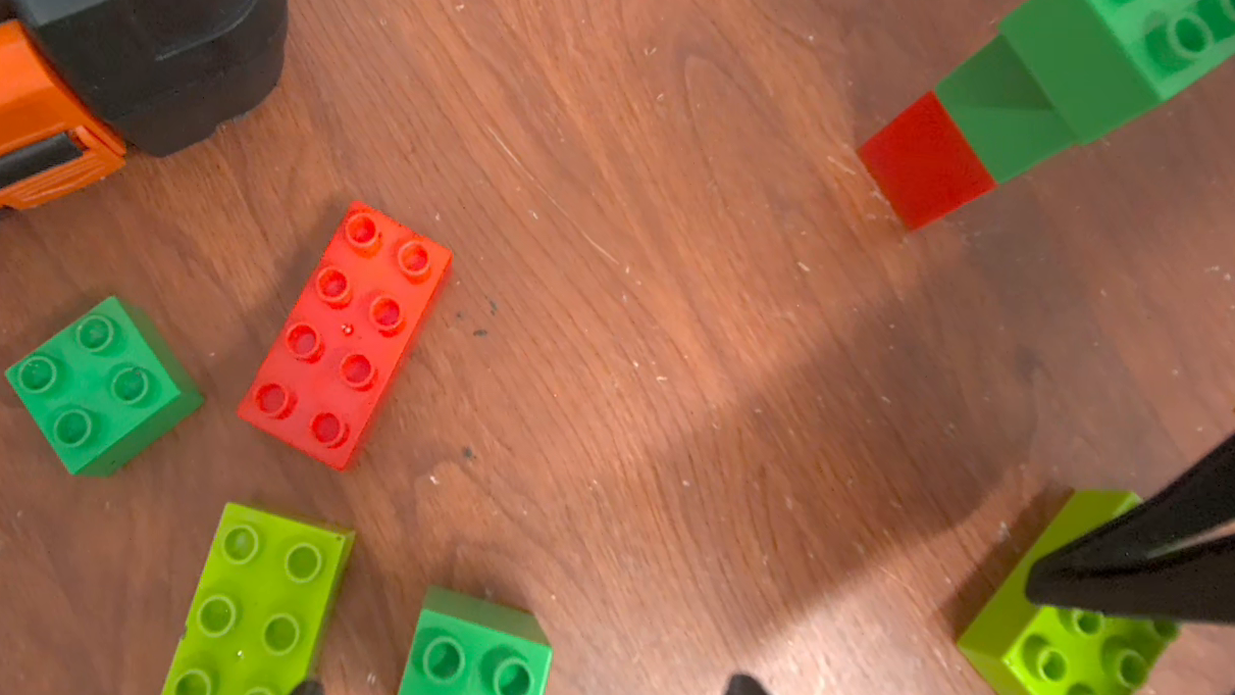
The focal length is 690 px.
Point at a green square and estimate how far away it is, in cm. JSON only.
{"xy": [107, 390], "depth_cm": 17.9}
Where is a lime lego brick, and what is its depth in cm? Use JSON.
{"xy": [250, 641], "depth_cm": 17.0}
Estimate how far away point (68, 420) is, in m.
0.18
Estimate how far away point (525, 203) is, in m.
0.22
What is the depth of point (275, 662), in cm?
16.9
